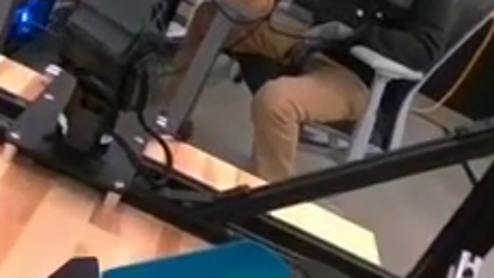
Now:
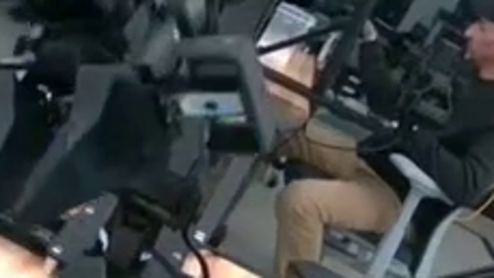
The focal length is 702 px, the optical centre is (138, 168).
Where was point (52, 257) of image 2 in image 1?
[11, 143]
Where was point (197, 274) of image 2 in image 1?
[160, 158]
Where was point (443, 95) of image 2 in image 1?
out of view
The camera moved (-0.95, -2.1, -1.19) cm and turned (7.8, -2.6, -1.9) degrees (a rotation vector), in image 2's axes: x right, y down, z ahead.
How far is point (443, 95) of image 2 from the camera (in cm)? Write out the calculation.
Match in image 1: out of view, so can't triangulate
Depth by eye ≈ 192.6 cm
